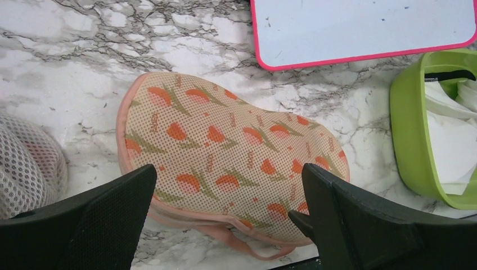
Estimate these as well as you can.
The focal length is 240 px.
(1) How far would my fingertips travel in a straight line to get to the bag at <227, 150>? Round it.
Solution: 14 centimeters
